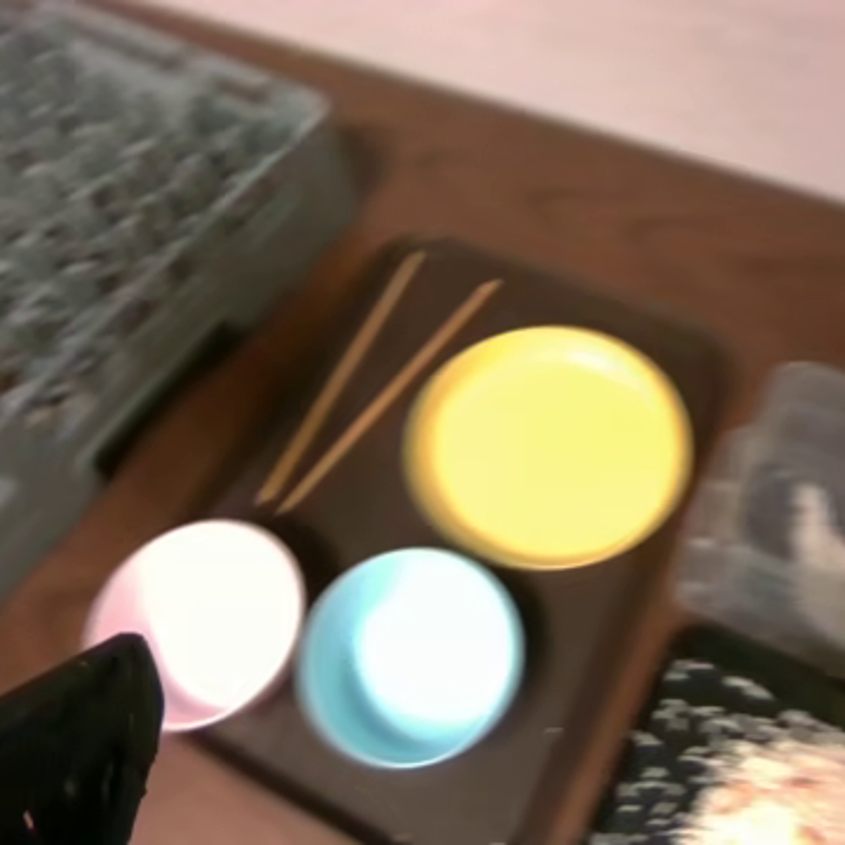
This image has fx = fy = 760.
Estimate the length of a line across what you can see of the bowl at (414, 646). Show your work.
Physical size ~ 12.1 cm
Opposite edges: (379, 766), (444, 552)
Size in the image = sqrt((444 - 379)**2 + (766 - 552)**2) = 224 px
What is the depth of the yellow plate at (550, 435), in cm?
51.7
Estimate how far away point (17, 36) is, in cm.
73.9
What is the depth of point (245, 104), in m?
0.635
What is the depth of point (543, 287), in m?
0.604
